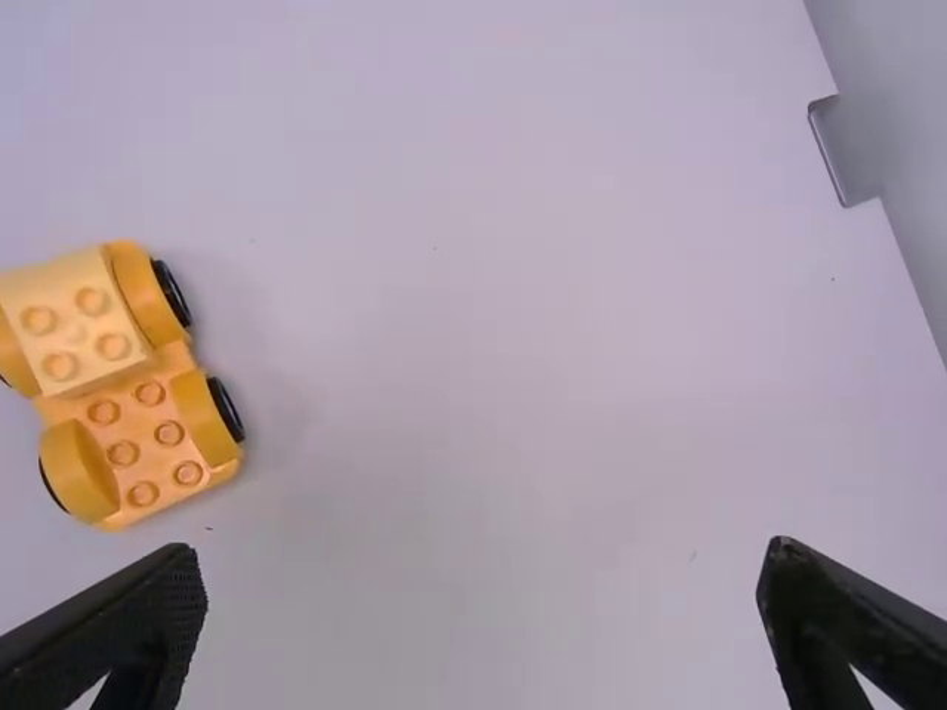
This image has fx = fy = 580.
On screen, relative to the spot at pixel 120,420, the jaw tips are lower.
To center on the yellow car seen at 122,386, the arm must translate left.
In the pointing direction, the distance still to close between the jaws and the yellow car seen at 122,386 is 0.11 metres.
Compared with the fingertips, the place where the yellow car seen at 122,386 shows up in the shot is higher.
